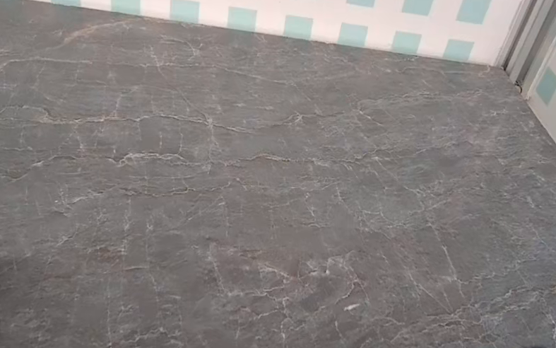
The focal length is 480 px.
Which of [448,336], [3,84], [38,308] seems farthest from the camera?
[3,84]

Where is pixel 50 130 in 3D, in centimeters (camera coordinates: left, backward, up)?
(14.8, -31.2, 2.8)

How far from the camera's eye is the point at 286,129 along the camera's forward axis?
34.8cm

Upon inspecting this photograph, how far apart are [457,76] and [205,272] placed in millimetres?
314

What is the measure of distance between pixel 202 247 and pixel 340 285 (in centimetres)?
7.7

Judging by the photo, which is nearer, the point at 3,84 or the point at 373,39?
the point at 3,84

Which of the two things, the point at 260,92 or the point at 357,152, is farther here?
the point at 260,92

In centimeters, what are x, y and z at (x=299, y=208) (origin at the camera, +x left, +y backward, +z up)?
(-1.3, -29.6, -1.8)

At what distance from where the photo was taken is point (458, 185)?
1.089ft

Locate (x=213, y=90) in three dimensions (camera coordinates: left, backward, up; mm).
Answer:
(51, -369, 62)

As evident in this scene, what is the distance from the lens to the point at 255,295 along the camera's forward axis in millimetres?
249

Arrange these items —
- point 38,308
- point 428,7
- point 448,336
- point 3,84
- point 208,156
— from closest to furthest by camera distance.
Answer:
1. point 38,308
2. point 448,336
3. point 208,156
4. point 3,84
5. point 428,7

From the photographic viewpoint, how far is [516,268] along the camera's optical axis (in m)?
0.29

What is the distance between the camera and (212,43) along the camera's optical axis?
420 millimetres

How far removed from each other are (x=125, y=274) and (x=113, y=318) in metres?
0.02

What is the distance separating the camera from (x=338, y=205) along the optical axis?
30.2 centimetres

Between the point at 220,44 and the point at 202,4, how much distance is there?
80mm

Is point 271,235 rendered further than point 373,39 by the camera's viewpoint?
No

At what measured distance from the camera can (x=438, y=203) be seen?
0.32 meters

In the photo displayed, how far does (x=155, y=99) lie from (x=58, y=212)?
0.11m

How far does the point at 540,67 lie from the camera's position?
0.49m

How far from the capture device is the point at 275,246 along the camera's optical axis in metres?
0.27

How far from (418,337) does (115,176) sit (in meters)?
0.19
